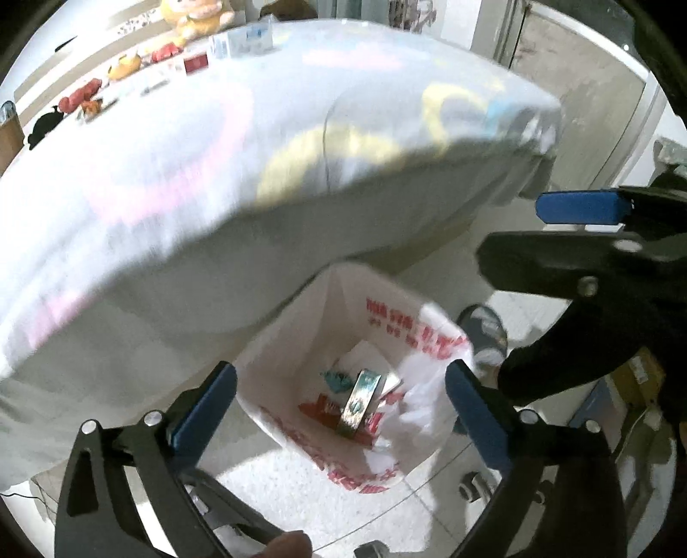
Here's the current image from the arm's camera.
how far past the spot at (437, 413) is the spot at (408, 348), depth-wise That's about 0.149 m.
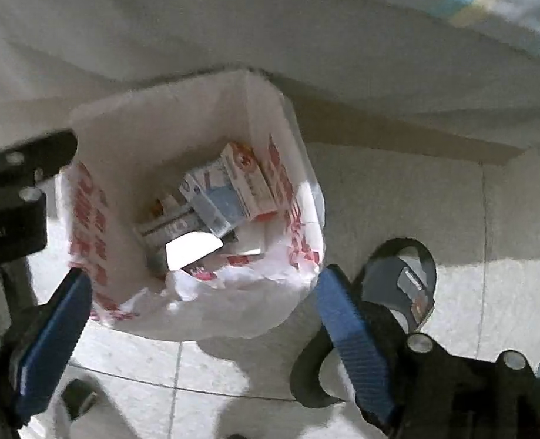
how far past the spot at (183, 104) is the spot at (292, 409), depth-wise That's about 0.149 m.
